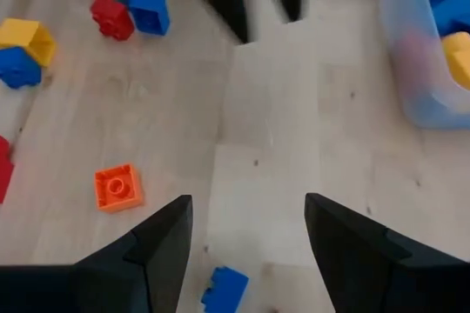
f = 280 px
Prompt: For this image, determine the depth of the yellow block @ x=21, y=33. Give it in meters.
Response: The depth is 0.271 m.

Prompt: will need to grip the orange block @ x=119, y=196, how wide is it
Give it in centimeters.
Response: Looks like 3.5 cm.

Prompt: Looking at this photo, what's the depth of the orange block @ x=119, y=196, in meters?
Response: The depth is 0.224 m.

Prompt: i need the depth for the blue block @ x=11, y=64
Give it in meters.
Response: I'd say 0.259 m.

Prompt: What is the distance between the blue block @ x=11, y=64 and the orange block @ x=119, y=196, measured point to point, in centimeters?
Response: Somewhere around 16.7 cm.

